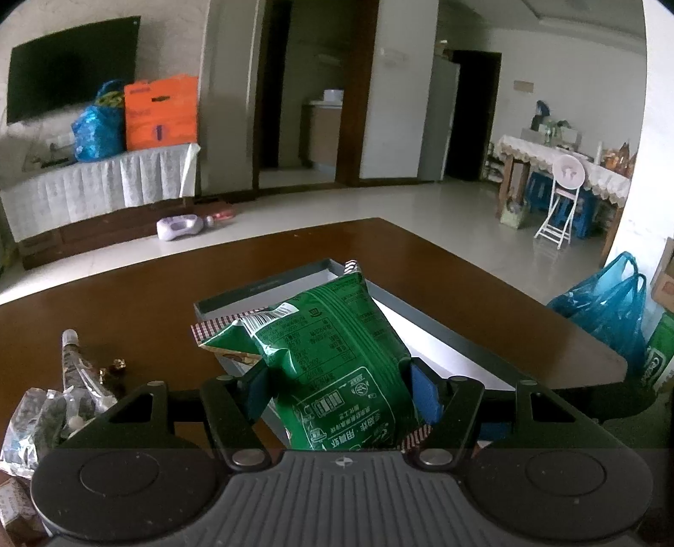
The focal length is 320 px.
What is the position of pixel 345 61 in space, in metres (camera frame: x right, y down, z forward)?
(0.087, -2.638, 3.282)

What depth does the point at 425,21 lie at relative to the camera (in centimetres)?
233.7

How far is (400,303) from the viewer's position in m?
0.310

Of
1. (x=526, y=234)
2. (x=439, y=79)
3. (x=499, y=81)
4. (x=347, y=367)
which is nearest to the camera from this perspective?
(x=347, y=367)

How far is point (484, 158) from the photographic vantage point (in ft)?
13.046

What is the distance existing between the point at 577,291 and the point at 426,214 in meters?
1.698

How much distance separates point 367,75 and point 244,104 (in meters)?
1.140

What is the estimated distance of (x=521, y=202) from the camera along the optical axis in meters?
2.468

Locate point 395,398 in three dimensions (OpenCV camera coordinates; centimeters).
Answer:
(2.4, 5.1, 12.1)

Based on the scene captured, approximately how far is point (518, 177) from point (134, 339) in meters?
3.107

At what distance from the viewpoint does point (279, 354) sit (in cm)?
12.3

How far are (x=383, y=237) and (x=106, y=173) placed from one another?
1560 millimetres

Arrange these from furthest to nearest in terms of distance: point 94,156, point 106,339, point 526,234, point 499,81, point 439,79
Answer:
1. point 499,81
2. point 439,79
3. point 526,234
4. point 94,156
5. point 106,339

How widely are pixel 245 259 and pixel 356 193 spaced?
2335 millimetres

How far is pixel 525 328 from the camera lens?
365 mm

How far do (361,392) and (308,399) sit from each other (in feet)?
0.070

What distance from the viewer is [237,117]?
1942 millimetres

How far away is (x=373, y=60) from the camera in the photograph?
7.585 feet

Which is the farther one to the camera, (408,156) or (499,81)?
(499,81)

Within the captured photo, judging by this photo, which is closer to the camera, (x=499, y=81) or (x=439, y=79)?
(x=439, y=79)

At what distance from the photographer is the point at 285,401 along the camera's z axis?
11.8 cm

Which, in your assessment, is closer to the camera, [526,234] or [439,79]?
[526,234]

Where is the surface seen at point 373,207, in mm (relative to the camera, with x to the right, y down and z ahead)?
(274, -505, 2368)
